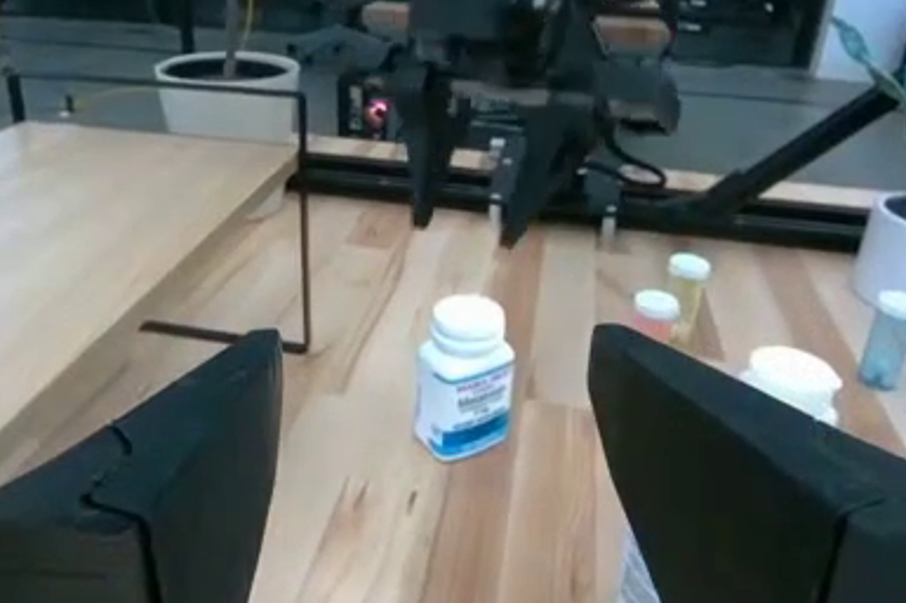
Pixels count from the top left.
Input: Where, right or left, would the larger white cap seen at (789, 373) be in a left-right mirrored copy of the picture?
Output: left
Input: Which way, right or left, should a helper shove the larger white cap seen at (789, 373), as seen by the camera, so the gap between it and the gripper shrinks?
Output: left
